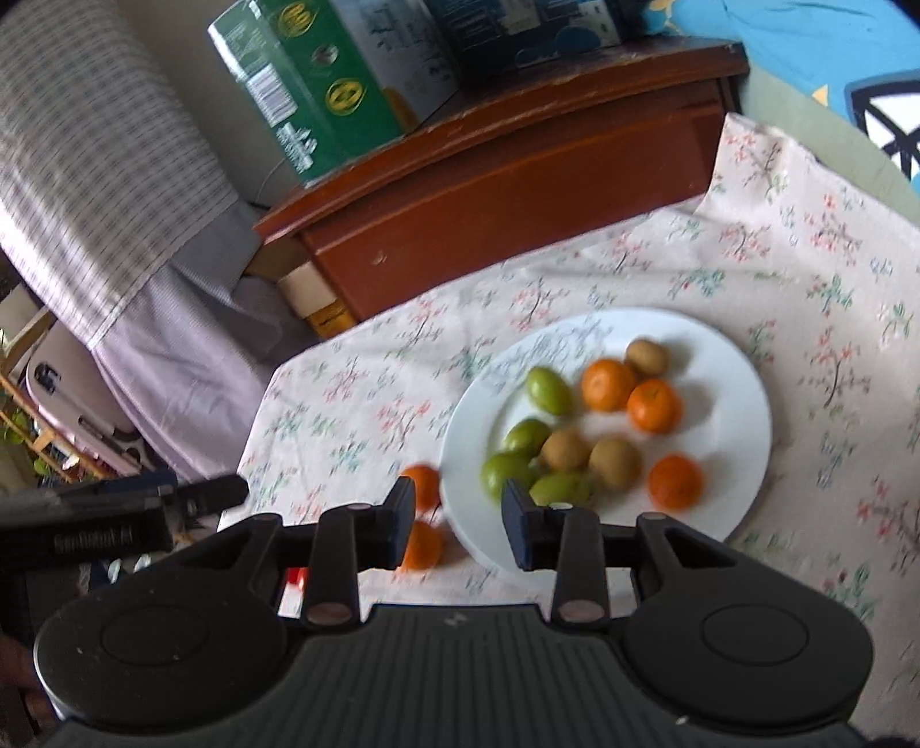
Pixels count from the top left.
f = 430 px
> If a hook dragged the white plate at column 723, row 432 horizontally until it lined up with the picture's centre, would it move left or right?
left
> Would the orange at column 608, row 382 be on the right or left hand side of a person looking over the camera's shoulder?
right
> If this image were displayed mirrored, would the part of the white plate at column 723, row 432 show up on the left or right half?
left
